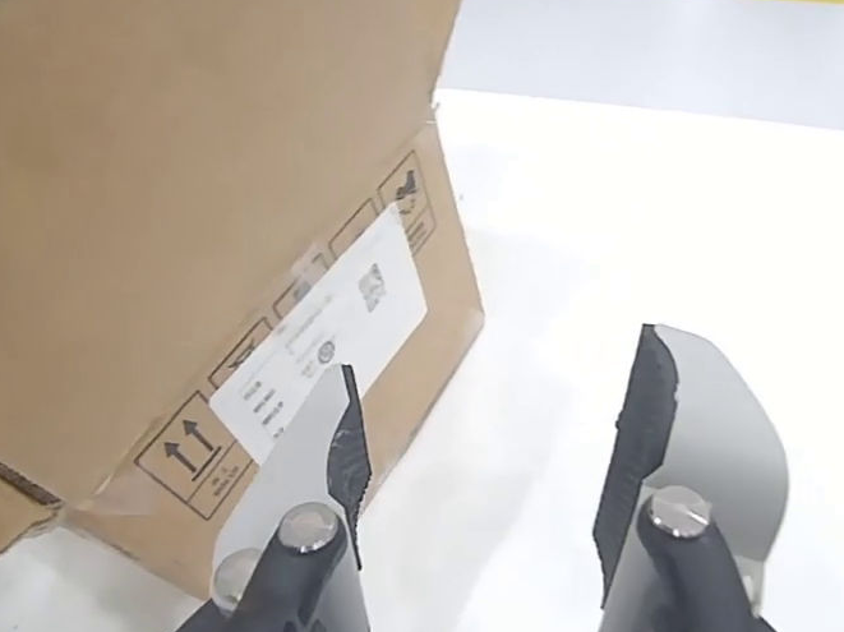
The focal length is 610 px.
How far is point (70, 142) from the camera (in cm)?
15.3
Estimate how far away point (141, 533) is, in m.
0.22
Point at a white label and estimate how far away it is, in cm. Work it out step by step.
Position in the image: (332, 327)
Edge pixels: (241, 445), (413, 257)
Span in pixels = sqrt((413 - 241)^2 + (445 - 257)^2) = 255 px
True span ≈ 12.2 cm
Depth = focal length * true span / span in pixels = 610 * 12.2 / 255 = 29.2 cm
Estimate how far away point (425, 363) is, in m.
0.36
